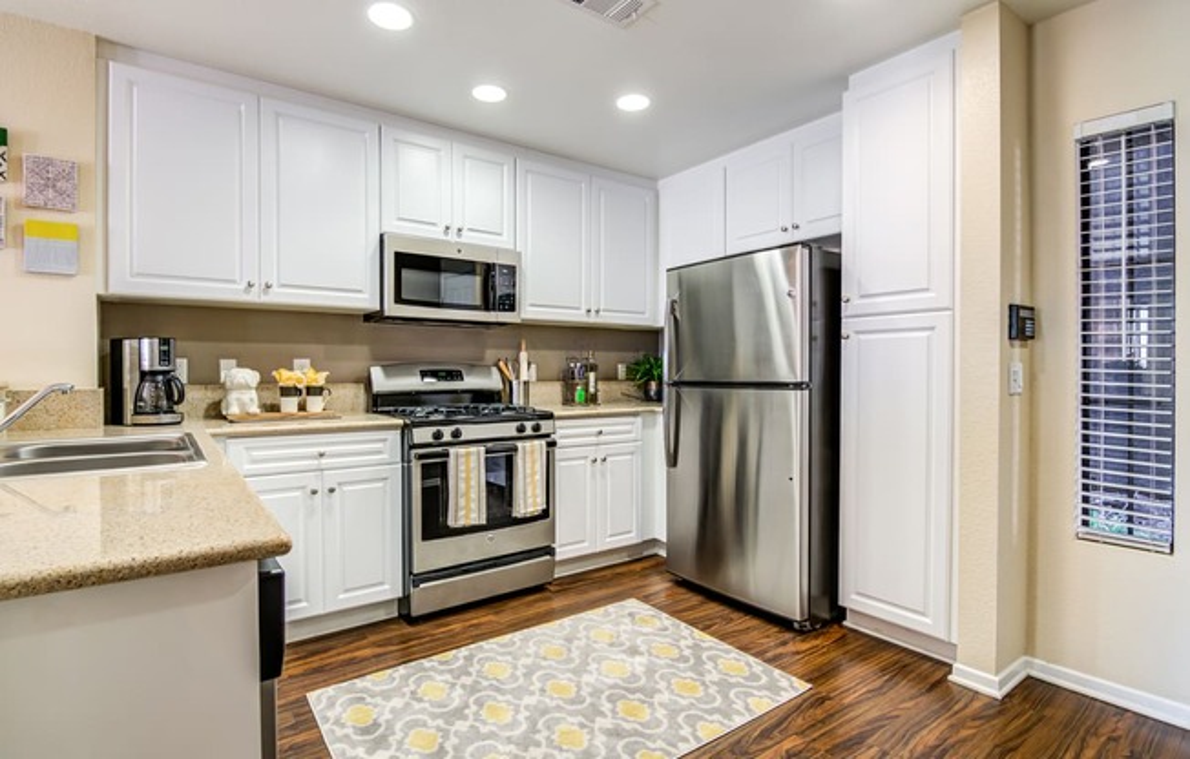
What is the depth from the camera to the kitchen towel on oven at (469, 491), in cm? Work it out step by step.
Edge pixels: (467, 446), (466, 527)
Real size across the line of sight ≈ 38.8 cm
Size in the image = √((467 - 466)² + (527 - 446)²) = 81 px
Focal length ≈ 610 px
Distance from the camera = focal length × real size / size in the image = 610 × 38.8 / 81 = 292.2 cm
